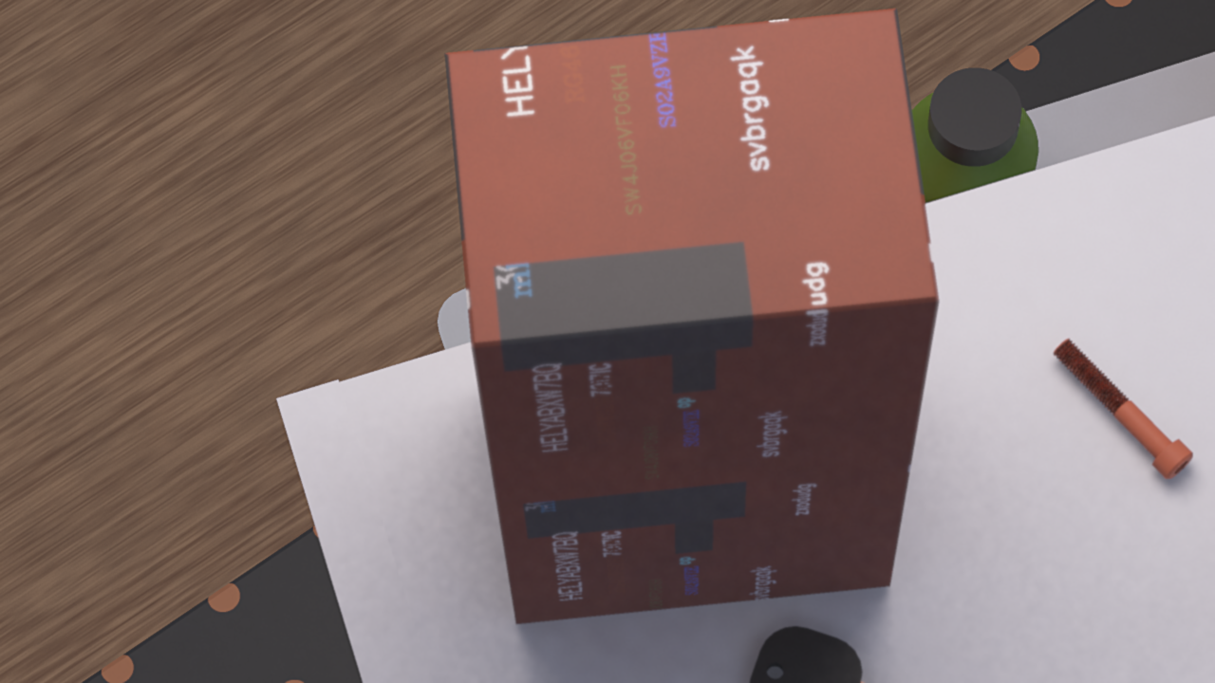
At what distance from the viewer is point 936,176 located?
1.164 metres

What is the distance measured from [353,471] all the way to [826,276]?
0.216m

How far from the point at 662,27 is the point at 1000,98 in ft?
3.058

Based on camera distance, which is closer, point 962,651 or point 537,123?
point 537,123

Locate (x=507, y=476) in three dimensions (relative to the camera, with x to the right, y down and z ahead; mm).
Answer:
(-21, 29, 753)

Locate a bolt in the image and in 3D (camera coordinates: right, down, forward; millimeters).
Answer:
(1126, 412), at (127, 17, 862)

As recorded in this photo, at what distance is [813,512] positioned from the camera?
0.796 metres

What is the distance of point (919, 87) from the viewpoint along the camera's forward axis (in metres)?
2.053

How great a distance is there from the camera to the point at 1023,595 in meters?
0.853

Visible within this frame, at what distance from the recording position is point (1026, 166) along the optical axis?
3.833 feet

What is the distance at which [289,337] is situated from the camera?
6.575 ft

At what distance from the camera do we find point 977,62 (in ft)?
6.753

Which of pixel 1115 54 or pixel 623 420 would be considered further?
pixel 1115 54

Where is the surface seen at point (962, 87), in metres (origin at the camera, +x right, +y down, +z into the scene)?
(0.116, -0.083, 1.152)

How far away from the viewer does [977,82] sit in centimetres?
115.3

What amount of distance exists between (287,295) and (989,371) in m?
1.173

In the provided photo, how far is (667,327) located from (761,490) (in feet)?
0.343

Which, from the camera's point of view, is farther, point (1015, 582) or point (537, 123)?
point (1015, 582)
